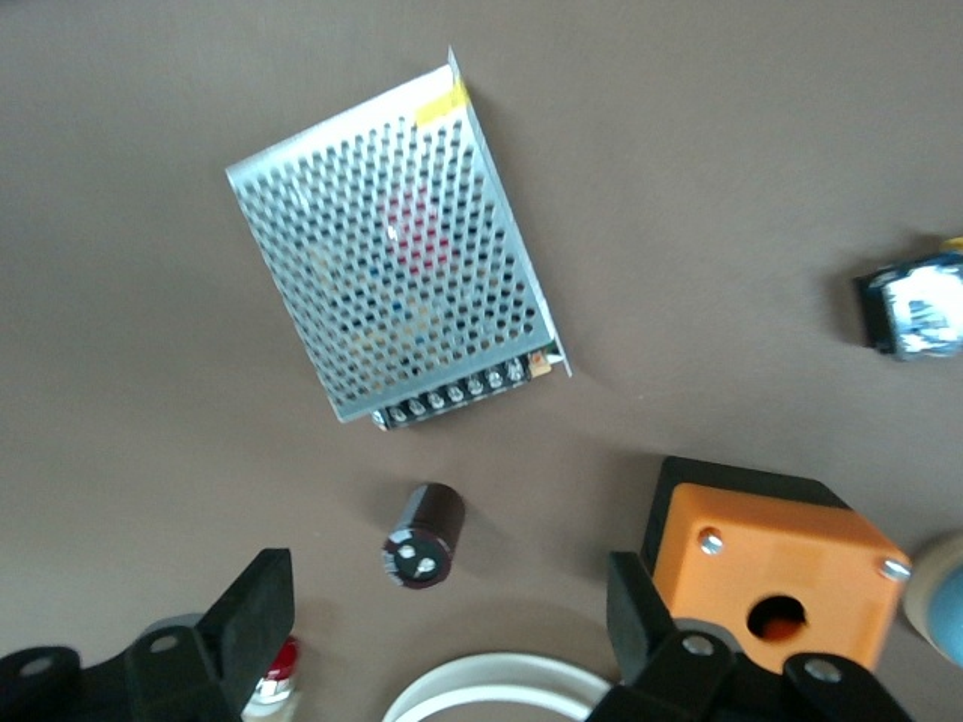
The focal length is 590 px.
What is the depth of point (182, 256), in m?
0.272
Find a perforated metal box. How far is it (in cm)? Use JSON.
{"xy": [379, 214], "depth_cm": 21.8}
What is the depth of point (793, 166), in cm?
23.9
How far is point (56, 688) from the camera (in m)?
0.095
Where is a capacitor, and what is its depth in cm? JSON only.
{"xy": [419, 548], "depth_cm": 23.9}
